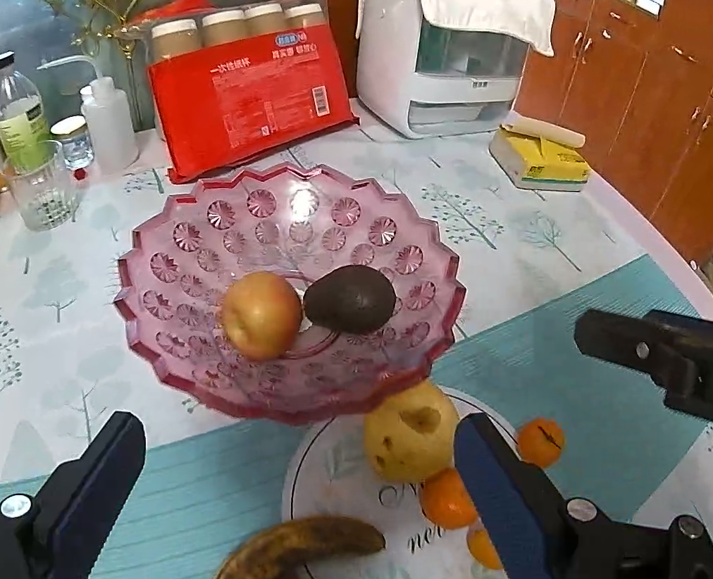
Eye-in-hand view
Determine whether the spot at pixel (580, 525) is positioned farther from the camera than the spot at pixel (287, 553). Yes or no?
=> No
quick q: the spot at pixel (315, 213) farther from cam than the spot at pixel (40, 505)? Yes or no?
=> Yes
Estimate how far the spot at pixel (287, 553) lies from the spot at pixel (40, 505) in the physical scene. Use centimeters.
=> 20.4 cm
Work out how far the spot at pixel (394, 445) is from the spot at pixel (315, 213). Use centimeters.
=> 25.2 cm
